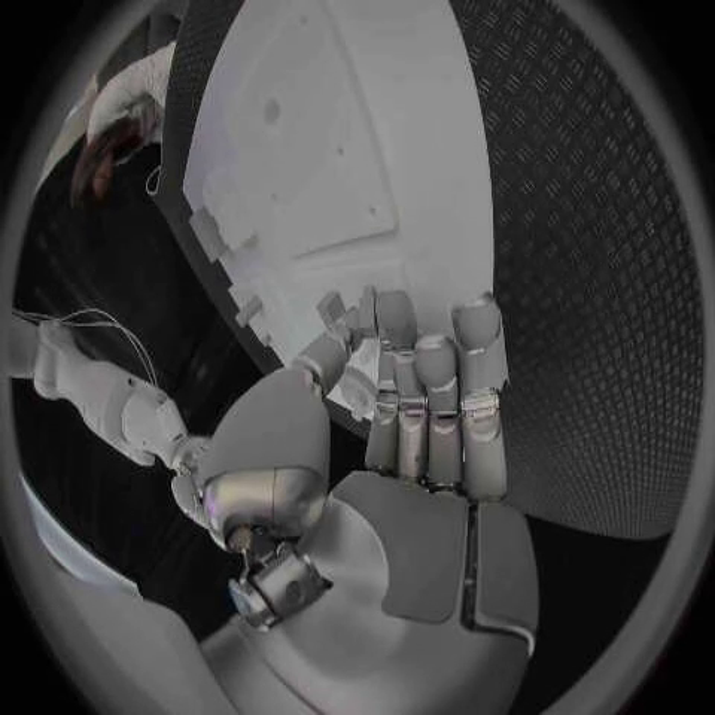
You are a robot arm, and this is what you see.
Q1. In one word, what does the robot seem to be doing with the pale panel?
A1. Holding

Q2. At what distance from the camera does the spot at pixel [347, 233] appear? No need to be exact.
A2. about 114mm

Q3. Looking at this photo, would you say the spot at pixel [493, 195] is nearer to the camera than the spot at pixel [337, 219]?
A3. yes

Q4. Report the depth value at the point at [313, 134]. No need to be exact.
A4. about 84mm

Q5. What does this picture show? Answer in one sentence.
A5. A grey robotic hand with jointed fingers is at the lower edge of a large pale panel, with a dark textured surface to the right and a person's hand at the upper left.

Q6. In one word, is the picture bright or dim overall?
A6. Dim

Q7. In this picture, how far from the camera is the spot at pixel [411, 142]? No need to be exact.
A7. about 72mm

